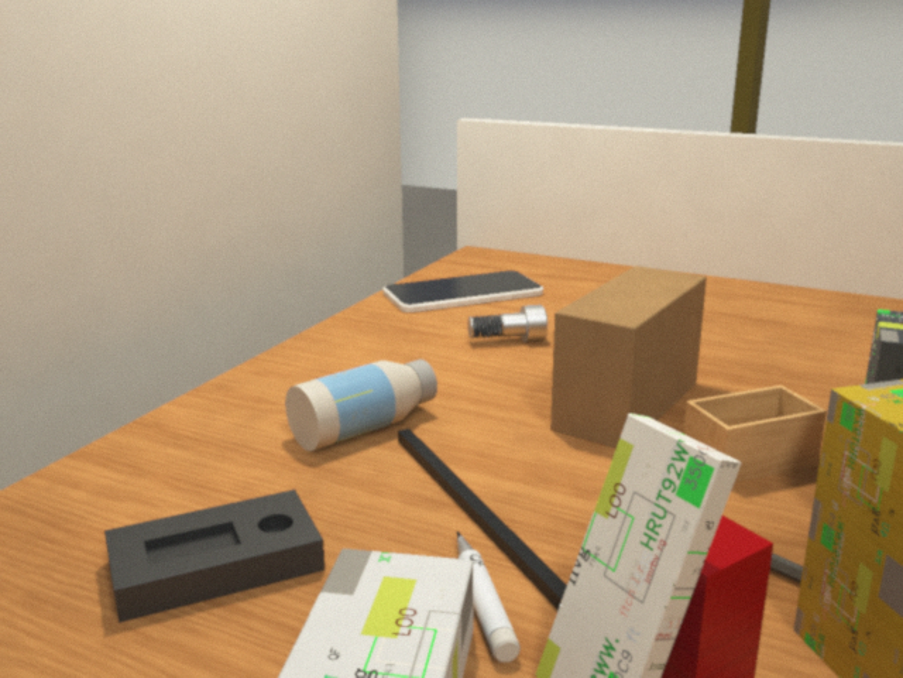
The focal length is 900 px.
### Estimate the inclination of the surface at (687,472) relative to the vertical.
22°

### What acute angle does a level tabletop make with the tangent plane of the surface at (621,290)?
0°

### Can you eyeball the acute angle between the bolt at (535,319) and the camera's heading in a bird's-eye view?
80°

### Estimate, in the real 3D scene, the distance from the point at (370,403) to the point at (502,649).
225 mm

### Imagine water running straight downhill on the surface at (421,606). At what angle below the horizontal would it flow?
0°

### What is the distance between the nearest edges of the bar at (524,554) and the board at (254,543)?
87 mm

